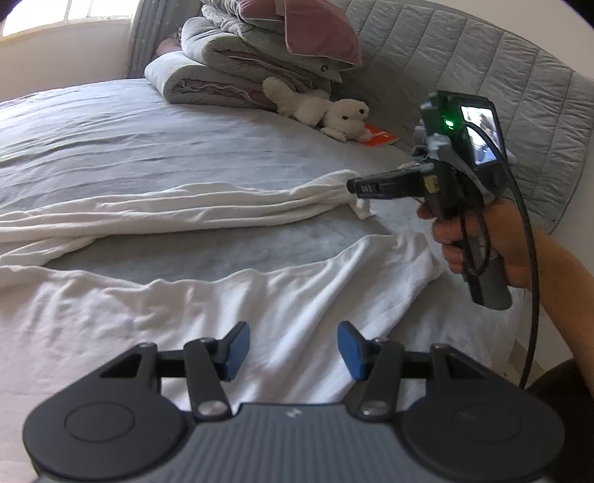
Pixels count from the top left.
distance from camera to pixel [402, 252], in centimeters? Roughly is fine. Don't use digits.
thirty-one centimetres
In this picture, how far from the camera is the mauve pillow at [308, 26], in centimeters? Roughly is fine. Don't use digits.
fifty-five centimetres
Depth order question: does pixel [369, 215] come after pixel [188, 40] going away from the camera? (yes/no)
no
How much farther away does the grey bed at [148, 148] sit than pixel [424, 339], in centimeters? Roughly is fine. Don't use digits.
sixteen centimetres
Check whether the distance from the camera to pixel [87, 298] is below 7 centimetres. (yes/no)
no
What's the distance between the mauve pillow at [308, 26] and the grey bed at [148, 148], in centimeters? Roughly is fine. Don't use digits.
fifty-six centimetres
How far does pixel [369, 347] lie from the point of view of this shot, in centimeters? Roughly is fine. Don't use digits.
eleven centimetres
